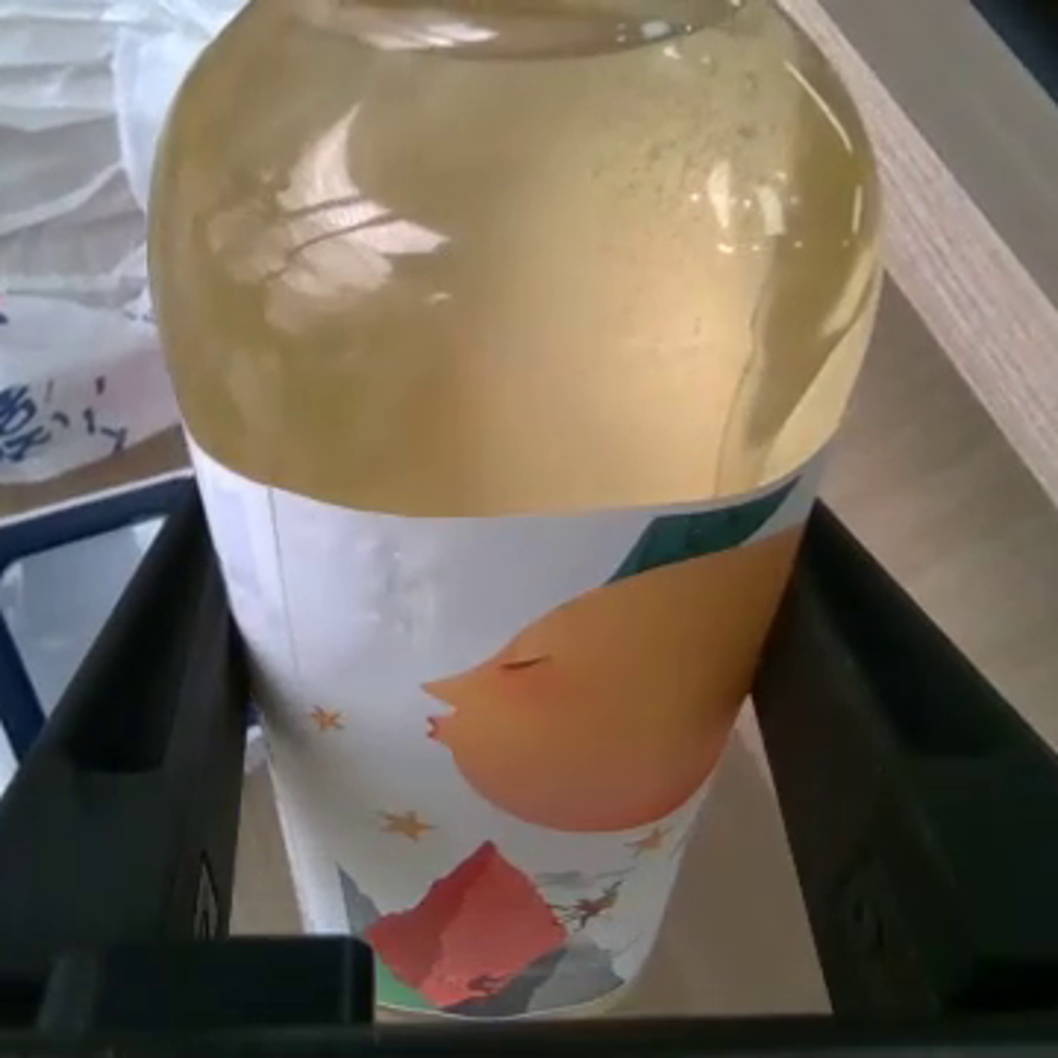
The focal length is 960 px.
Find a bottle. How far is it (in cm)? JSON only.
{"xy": [518, 277], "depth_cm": 7.2}
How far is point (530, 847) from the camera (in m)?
0.109
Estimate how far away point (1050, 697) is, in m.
0.368
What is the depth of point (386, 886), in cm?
11.7
